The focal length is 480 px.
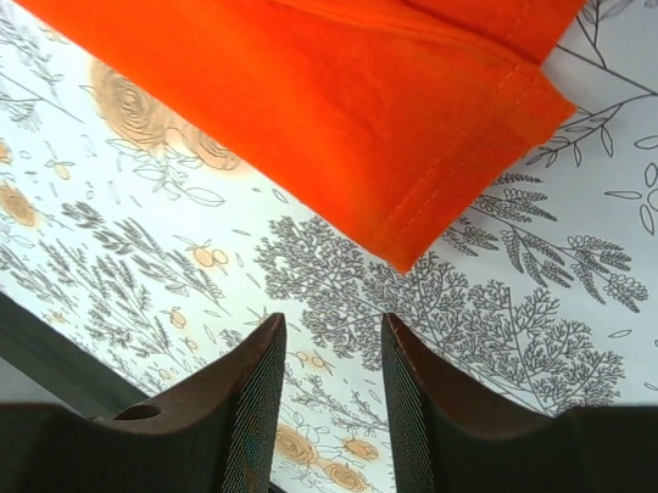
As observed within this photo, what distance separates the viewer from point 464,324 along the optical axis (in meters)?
0.19

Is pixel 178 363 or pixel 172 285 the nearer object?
pixel 172 285

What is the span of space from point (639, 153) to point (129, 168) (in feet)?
0.66

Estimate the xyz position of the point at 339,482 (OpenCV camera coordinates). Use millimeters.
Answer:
(7, 152, 302)

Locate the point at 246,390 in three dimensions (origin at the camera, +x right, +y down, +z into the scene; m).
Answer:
(-0.015, 0.026, 0.087)

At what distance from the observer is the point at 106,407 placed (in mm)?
406

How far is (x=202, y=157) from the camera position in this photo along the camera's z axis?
20.1 cm

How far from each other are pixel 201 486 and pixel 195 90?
15.3cm

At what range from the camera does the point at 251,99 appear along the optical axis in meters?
0.17

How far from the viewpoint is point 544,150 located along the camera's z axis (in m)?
0.14

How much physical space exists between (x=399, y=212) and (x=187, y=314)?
15.7 cm

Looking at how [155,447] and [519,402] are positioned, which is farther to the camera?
[519,402]

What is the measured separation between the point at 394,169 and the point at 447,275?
0.05 m

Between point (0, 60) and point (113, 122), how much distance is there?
0.07 metres

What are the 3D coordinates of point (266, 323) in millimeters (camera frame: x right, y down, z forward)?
(-18, 22, 134)

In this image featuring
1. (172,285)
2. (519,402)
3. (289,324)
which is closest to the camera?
(519,402)

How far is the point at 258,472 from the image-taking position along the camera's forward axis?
0.312 feet

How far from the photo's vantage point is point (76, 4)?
0.596ft

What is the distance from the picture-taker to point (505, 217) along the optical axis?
0.16 m

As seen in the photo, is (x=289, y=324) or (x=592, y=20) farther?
(x=289, y=324)

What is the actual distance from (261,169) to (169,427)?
0.451 ft

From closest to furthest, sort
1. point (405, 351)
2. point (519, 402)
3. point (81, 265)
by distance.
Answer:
point (405, 351)
point (519, 402)
point (81, 265)

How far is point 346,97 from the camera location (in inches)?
6.06
